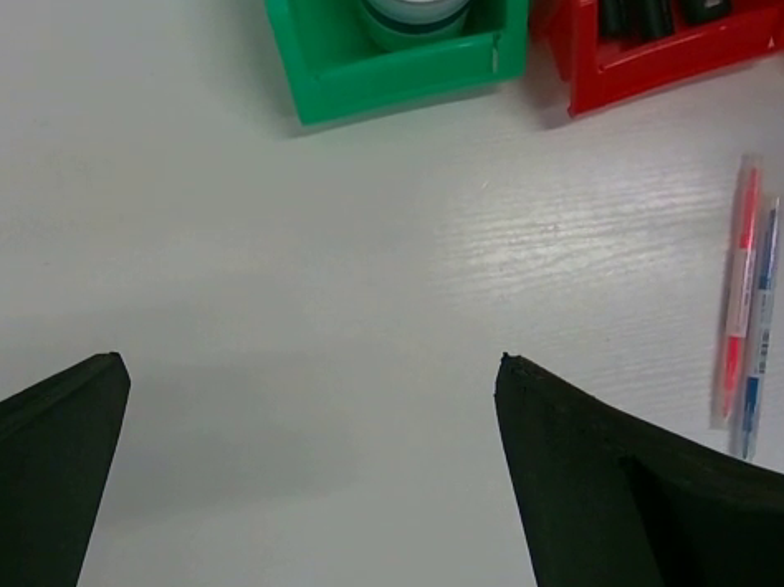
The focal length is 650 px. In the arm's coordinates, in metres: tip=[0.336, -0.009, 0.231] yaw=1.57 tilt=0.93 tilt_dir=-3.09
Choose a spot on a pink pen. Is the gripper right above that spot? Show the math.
Pink pen: pixel (745, 258)
Spot straight below the gripper: (349, 342)
Offset right in the image ≈ 0.221 m
Offset up in the image ≈ 0.044 m
Image right, in the arm's axes = (cos(yaw), sin(yaw)) = (cos(1.57), sin(1.57)) = (0.001, 1.000)
Image up, in the arm's axes = (-sin(yaw), cos(yaw)) = (-1.000, 0.001)
Move = offset right · image right + offset up · image up = 0.221 · (0.001, 1.000) + 0.044 · (-1.000, 0.001) = (-0.044, 0.221) m
Goal = tip + move = (0.336, -0.009) + (-0.044, 0.221) = (0.292, 0.212) m
Distance to move = √((-0.044)² + 0.221²) = 0.225 m
Lined up (within 0.02 m)? 0.225 ≥ 0.02, so no
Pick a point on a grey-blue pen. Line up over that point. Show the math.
Grey-blue pen: pixel (760, 336)
Spot straight below the gripper: (349, 342)
Offset right in the image ≈ 0.228 m
Offset up in the image ≈ 0.001 m
Image right, in the arm's axes = (cos(yaw), sin(yaw)) = (cos(1.57), sin(1.57)) = (0.001, 1.000)
Image up, in the arm's axes = (-sin(yaw), cos(yaw)) = (-1.000, 0.001)
Move = offset right · image right + offset up · image up = 0.228 · (0.001, 1.000) + 0.001 · (-1.000, 0.001) = (-0.001, 0.228) m
Goal = tip + move = (0.336, -0.009) + (-0.001, 0.228) = (0.335, 0.219) m
Distance to move = √((-0.001)² + 0.228²) = 0.228 m
Lined up to begin with (within 0.02 m)? 0.228 ≥ 0.02, so no
